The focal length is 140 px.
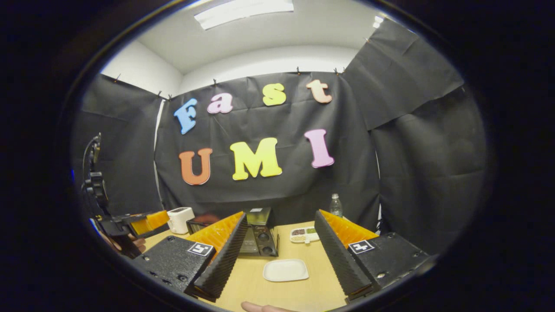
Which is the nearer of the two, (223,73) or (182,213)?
(182,213)

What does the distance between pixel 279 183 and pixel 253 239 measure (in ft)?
1.786

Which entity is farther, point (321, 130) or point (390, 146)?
point (321, 130)

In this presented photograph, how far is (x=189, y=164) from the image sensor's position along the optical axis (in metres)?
0.939

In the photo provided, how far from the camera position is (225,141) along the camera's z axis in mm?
988

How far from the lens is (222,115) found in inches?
39.98

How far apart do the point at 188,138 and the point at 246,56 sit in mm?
1516

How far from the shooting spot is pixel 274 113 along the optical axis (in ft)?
3.362

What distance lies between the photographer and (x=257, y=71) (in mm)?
1259

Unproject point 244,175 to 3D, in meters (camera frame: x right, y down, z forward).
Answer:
(-0.241, 0.137, 0.951)

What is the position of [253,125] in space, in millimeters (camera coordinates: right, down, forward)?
(-192, -285, 1019)

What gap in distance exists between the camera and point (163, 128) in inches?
36.81

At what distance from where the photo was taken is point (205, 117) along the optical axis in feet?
3.313

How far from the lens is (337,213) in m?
0.566

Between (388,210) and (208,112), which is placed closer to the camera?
(388,210)

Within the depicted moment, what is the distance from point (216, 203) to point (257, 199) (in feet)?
1.027

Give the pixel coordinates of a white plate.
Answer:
[285,270]

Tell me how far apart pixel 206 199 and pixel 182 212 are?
0.778 feet
